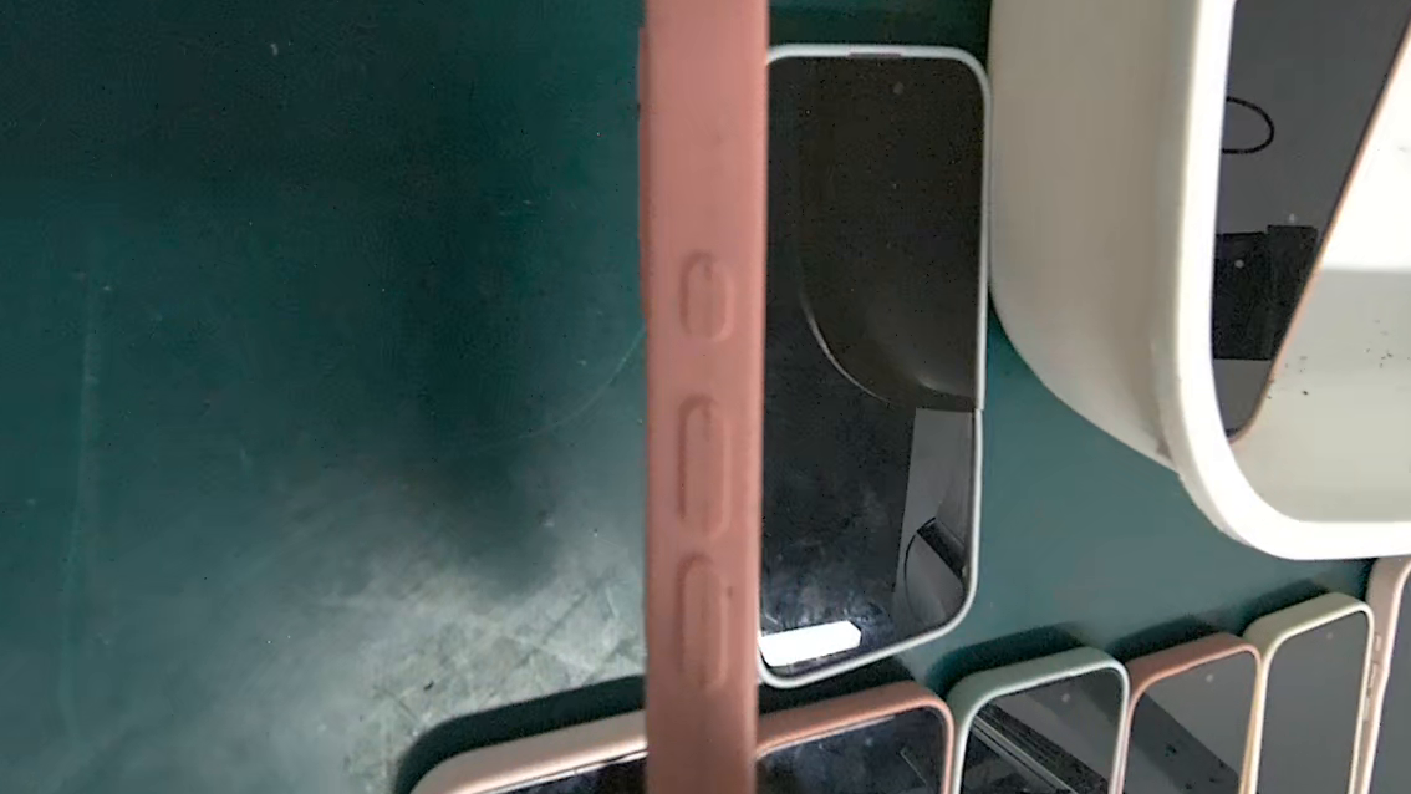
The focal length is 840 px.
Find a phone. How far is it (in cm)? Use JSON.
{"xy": [879, 116], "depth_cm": 20.2}
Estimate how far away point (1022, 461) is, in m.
0.25
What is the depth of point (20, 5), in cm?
13.4
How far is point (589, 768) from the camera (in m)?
0.19
